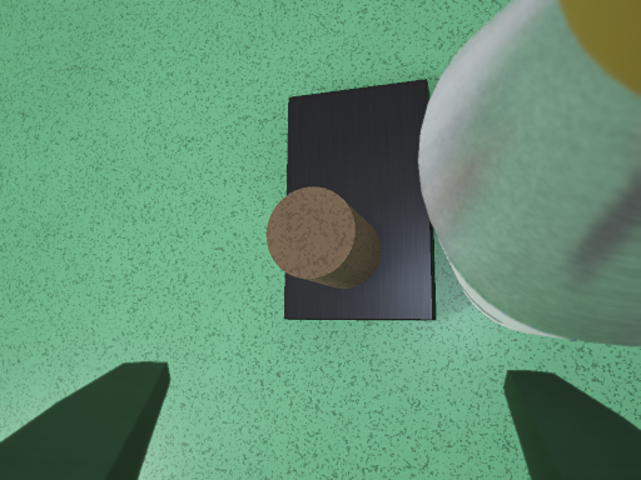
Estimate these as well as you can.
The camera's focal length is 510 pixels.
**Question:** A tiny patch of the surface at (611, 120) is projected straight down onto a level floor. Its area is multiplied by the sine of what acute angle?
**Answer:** 24 degrees

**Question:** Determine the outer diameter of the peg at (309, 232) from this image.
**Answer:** 3.2 centimetres

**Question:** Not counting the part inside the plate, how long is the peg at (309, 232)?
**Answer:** 4.7 centimetres

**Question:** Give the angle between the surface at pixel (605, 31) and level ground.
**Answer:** 90 degrees

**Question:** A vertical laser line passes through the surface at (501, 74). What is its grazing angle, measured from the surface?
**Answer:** 24 degrees

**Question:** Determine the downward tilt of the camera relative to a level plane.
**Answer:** 70 degrees

